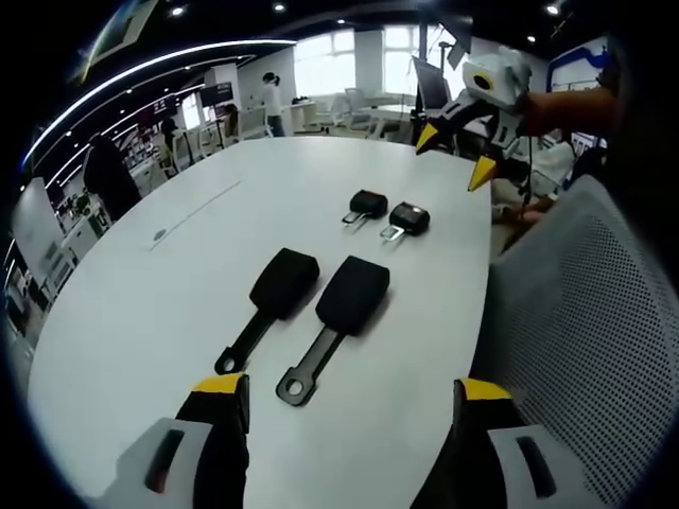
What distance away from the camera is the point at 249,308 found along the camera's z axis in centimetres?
23.8

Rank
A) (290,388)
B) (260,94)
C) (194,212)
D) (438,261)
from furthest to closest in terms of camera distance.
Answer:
(260,94) > (194,212) > (438,261) > (290,388)

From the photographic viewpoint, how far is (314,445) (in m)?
0.143

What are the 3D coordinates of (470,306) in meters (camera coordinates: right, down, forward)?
(0.139, 0.043, 0.229)

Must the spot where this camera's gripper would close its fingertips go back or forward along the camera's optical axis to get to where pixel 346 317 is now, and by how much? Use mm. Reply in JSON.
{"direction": "forward", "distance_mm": 86}

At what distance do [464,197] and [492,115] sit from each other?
0.207 meters

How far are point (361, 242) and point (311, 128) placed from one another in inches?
160.87

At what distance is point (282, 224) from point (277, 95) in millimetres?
3904

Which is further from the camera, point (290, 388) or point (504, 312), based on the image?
point (504, 312)

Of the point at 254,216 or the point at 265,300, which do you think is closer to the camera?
the point at 265,300

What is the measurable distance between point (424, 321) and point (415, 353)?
38 mm

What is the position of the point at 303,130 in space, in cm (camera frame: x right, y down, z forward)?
(-81.4, -249.5, 343.9)

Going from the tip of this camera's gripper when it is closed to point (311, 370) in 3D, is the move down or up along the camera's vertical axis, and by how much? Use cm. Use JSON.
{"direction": "down", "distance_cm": 3.3}

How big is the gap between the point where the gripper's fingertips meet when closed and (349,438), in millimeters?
86

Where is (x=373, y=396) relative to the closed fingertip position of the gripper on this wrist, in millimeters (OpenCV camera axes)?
(18, 51, 58)

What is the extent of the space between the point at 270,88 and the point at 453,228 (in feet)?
13.350

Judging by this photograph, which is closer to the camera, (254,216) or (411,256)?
(411,256)

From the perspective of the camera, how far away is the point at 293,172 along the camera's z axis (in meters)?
0.493

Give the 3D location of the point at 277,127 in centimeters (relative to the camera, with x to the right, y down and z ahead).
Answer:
(-121.3, -239.9, 311.9)

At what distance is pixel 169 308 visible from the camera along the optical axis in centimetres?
23.5

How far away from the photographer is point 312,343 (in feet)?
0.686

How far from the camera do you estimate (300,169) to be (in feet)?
1.650

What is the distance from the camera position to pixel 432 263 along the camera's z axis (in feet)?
0.906

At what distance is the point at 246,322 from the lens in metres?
0.224

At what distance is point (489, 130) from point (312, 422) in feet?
1.256

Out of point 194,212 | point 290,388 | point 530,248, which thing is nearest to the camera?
point 290,388

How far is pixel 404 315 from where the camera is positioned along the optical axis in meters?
0.228
